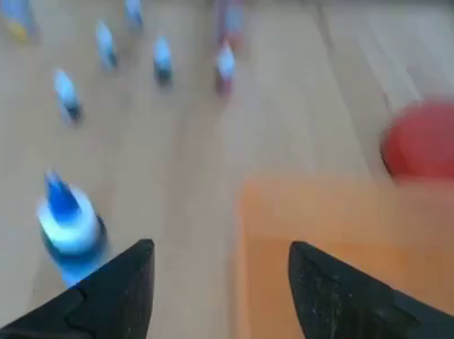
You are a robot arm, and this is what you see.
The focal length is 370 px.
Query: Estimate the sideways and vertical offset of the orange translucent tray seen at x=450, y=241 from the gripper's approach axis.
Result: right: 200 mm, then down: 77 mm
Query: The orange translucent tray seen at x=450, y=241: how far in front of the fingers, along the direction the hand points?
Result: about 171 mm
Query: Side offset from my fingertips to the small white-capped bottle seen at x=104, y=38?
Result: left: 104 mm
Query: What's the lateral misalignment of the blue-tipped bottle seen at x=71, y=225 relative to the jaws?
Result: left: 70 mm
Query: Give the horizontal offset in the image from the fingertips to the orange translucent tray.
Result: right: 200 mm
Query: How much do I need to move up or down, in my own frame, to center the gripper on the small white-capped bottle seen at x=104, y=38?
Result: up: 83 mm
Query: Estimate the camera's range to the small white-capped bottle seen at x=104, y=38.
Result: about 403 mm
